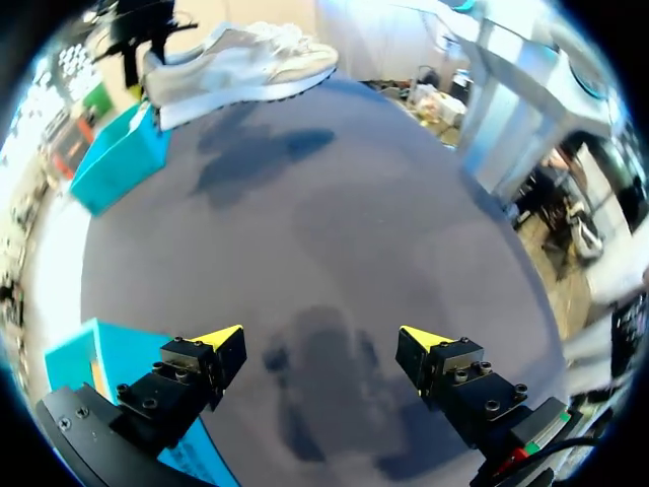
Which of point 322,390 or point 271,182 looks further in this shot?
point 271,182

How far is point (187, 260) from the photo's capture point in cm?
29.2

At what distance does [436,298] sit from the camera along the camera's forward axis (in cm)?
26.4

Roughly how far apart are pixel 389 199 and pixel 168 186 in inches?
17.80

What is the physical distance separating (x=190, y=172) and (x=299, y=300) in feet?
1.192

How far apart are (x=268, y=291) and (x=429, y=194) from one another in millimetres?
312

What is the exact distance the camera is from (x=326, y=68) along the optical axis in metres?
0.230

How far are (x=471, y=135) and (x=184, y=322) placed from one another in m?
0.947

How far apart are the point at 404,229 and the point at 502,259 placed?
208 millimetres

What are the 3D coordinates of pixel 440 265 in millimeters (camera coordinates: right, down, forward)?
(176, 25, 285)

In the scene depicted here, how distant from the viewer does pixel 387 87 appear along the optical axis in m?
2.044

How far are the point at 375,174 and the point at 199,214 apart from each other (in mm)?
322

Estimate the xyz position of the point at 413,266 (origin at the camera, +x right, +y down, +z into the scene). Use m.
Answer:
(0.129, 0.025, 0.285)

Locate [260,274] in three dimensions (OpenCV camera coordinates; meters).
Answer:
(-0.085, 0.035, 0.283)

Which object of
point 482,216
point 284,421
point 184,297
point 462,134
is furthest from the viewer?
point 462,134

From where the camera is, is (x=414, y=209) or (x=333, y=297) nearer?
(x=333, y=297)

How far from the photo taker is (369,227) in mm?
312

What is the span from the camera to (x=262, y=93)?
0.734ft

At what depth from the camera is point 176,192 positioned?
14.06 inches

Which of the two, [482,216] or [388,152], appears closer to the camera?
[482,216]

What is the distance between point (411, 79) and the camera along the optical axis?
6.507 feet

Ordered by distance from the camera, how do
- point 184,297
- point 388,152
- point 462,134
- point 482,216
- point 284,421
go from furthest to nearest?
point 462,134 → point 388,152 → point 482,216 → point 184,297 → point 284,421

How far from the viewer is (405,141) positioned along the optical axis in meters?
0.408
